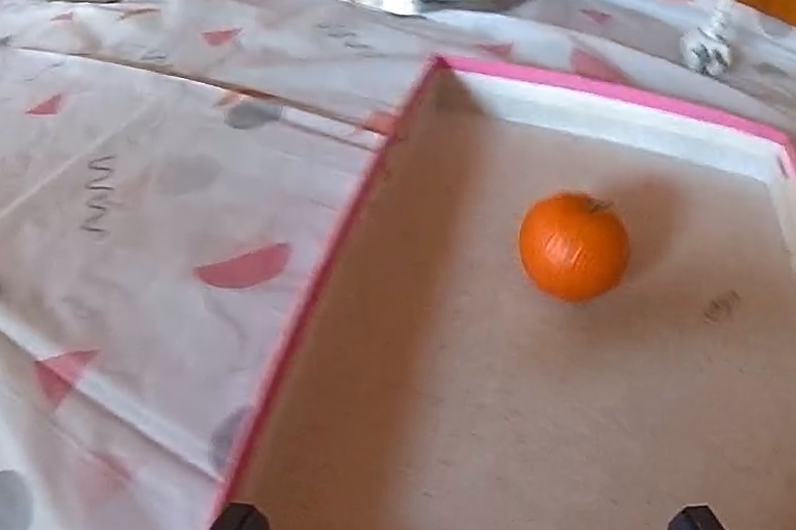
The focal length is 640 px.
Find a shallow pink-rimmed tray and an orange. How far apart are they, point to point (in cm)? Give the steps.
Shallow pink-rimmed tray: at (468, 458), depth ≈ 18.9 cm
Orange: at (572, 238), depth ≈ 20.9 cm
Offset in the image plane ≈ 7.7 cm
Depth offset = 20.9 - 18.9 = 2.0 cm
Total distance = √(offset in the image plane² + depth offset²) = √(7.7² + 2.0²) = 8.0 cm
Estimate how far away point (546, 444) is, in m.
0.195
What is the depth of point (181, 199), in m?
0.259
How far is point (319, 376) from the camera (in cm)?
20.0
